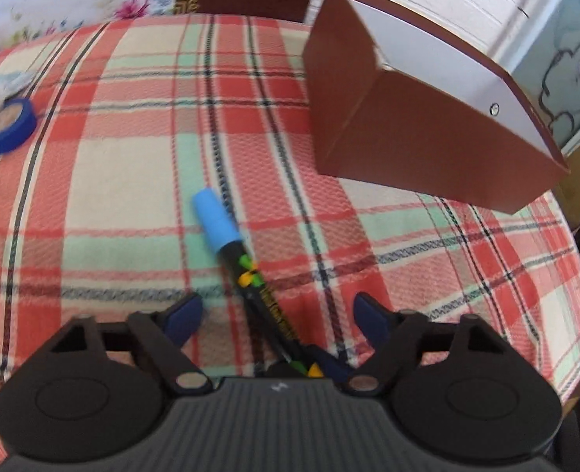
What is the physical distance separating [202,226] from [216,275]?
0.03 meters

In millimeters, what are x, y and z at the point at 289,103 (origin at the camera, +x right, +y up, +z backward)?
(0, 122, -250)

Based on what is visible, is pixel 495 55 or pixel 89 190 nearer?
pixel 89 190

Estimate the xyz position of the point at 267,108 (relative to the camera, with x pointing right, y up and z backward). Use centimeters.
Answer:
(-1.9, 11.2, -23.9)

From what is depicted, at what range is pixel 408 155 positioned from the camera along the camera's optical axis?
19.4 cm

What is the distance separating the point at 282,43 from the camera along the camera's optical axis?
11.84 inches

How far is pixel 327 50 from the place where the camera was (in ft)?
0.69

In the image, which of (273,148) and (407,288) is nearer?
(407,288)

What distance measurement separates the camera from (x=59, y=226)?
0.14m

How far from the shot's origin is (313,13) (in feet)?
1.22

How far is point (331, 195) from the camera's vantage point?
211mm

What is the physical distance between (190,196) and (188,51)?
7.73 inches

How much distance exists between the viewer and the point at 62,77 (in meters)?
0.20

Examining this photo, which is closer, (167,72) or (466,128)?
(466,128)

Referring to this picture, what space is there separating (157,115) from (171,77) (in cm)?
5.8

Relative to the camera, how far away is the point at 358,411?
0.172 ft

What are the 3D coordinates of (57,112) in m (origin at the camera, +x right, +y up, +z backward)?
(-0.203, 0.108, -0.177)

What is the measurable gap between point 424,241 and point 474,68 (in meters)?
0.28

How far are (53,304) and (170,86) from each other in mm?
205

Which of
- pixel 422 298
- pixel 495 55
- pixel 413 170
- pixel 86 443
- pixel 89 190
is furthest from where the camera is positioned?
pixel 495 55

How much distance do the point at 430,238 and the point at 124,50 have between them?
0.36 m

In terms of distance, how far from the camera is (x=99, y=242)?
0.479 ft

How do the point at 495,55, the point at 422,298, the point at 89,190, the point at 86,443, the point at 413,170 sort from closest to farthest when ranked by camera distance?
the point at 86,443 < the point at 89,190 < the point at 422,298 < the point at 413,170 < the point at 495,55
